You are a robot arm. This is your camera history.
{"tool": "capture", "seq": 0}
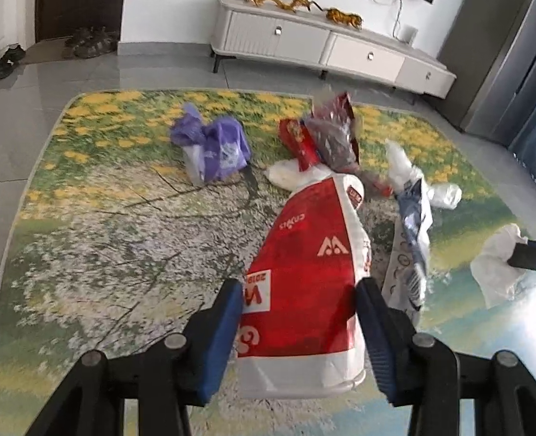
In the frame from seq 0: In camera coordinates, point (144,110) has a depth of 11.9 in.
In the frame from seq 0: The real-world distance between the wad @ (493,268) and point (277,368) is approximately 7.0 in.
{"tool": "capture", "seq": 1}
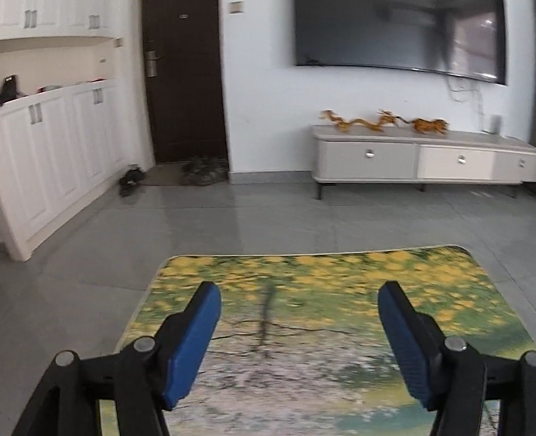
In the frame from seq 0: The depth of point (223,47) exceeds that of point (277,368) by 50.7 in.
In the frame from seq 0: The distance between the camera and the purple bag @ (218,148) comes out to 8.9 in.
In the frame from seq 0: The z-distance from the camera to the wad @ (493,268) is 6.7 in.
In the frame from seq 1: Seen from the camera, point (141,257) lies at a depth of 55.4 in.
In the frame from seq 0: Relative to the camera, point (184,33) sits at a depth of 59.8 in.
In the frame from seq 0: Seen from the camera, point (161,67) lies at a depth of 56.6 in.
